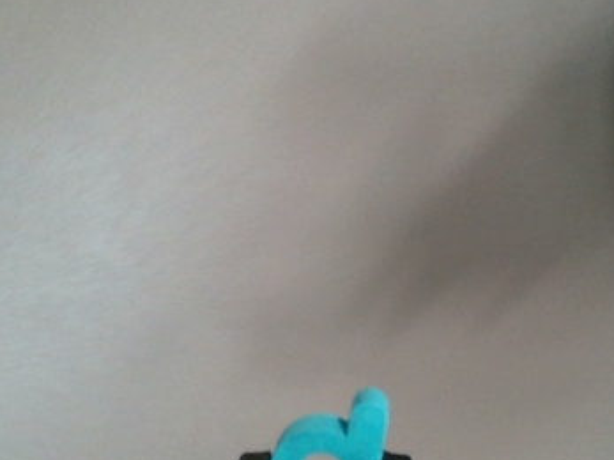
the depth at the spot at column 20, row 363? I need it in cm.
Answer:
25.5
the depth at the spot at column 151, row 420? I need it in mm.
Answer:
257
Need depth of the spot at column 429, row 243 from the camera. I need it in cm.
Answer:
24.4
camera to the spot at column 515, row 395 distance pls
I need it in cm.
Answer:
25.3
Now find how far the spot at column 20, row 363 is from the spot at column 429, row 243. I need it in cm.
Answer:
15.3
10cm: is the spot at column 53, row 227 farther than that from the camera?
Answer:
yes
